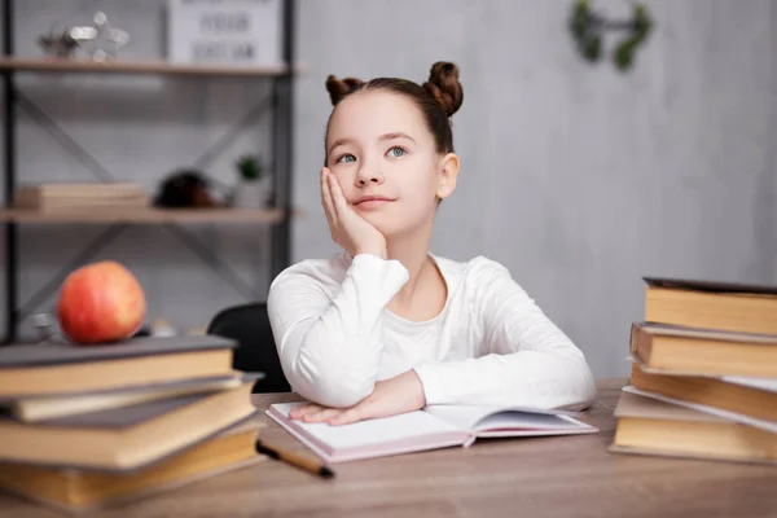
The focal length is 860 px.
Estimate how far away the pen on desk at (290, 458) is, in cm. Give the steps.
Edges: (255, 443), (335, 476)
True size ≈ 8.5 cm
Apparent size = √((335 - 255)² + (476 - 443)²) = 87 px
Depth = focal length × true size / apparent size = 860 × 8.5 / 87 = 84.0 cm
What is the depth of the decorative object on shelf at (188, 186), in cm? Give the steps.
Edges: (153, 200), (215, 201)
True size ≈ 20.9 cm
Apparent size = √((215 - 153)² + (201 - 200)²) = 62 px
Depth = focal length × true size / apparent size = 860 × 20.9 / 62 = 289.9 cm
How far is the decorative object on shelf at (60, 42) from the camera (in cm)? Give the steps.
Edges: (37, 43), (78, 43)
True size ≈ 13.7 cm
Apparent size = 78 - 37 = 41 px
Depth = focal length × true size / apparent size = 860 × 13.7 / 41 = 287.4 cm
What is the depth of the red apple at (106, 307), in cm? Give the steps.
Edges: (57, 302), (146, 302)
True size ≈ 8.3 cm
Apparent size = 146 - 57 = 89 px
Depth = focal length × true size / apparent size = 860 × 8.3 / 89 = 80.2 cm
